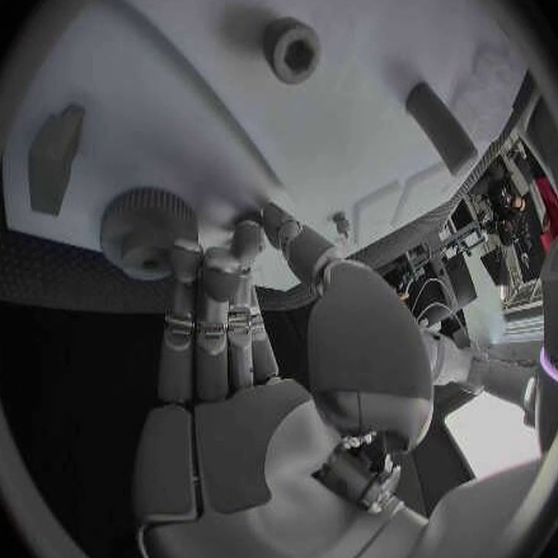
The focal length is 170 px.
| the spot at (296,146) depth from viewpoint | 71mm. |
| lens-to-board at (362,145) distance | 81mm. |
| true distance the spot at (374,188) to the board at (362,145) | 67mm. |
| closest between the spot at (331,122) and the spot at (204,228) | The spot at (331,122). |
